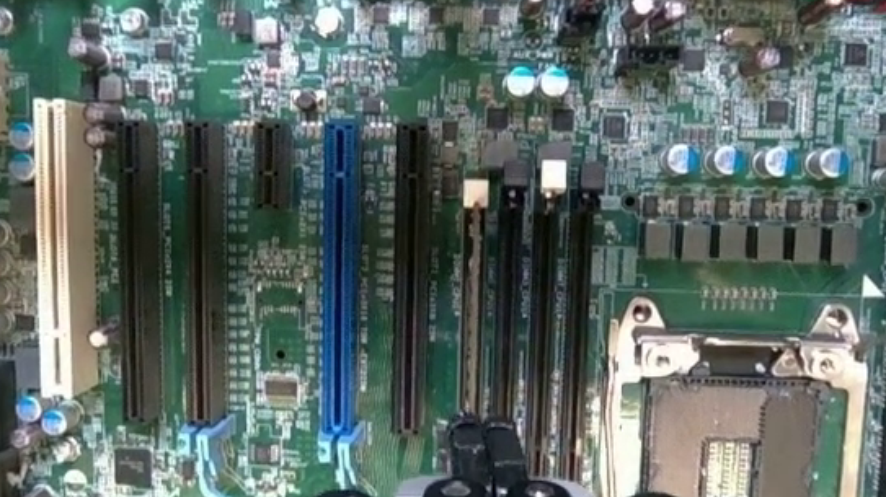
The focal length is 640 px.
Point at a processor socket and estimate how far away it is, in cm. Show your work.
Position in the image: (728, 444)
Endpoints: (604, 414), (864, 435)
Apparent span = √((864 - 604)² + (435 - 414)²) = 261 px
Real span ≈ 7.8 cm
Depth = focal length · real span / apparent span = 640 · 7.8 / 261 = 19.1 cm
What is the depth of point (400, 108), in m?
0.189
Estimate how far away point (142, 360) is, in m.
0.191
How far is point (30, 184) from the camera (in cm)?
19.2
